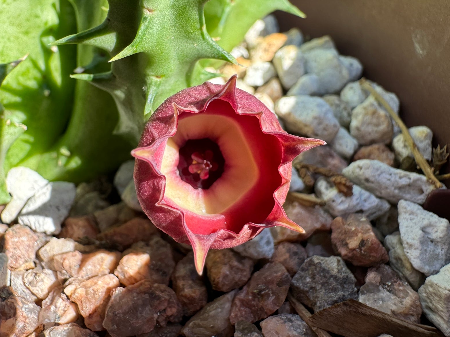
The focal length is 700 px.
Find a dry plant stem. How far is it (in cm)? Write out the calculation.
Pixel: (404, 134)
Edges: (364, 78), (440, 187)
Size in the image = √((440 − 364)² + (187 − 78)²) = 133 px
Actual size ≈ 2.4 cm
Distance = focal length × actual size ÷ size in the image = 700 × 2.4 ÷ 133 = 12.6 cm
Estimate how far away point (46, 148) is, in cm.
12.8
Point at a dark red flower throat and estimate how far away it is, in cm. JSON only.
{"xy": [200, 163], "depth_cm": 10.4}
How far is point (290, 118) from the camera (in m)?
0.13
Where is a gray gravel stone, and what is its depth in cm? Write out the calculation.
Pixel: (388, 181)
Edges: (343, 169), (429, 192)
Size in the image = √((429 − 343)² + (192 − 169)²) = 89 px
Actual size ≈ 1.5 cm
Distance = focal length × actual size ÷ size in the image = 700 × 1.5 ÷ 89 = 11.8 cm
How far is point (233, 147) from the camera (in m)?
0.10
